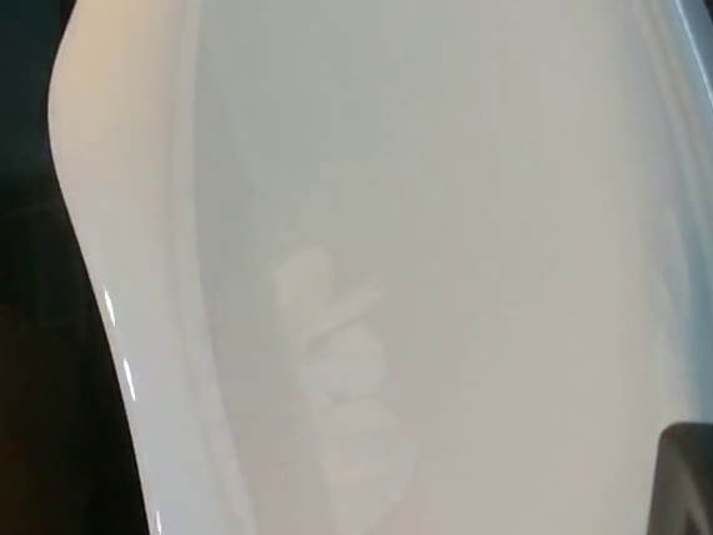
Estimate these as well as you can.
Question: How far off is point 109,528 from whoever took this picture, in cm? Leave out the unit.
Answer: 40.4

Question: Would you say point 15,279 sits under 20 cm away from the camera?
Answer: No

Question: I'd like the distance from the camera to point 44,470. Use cm. Leave out the unit.
Answer: 37.5

Question: What distance is there between point 44,470 and point 15,279, in cm? Leave out the unit.
Answer: 7.7

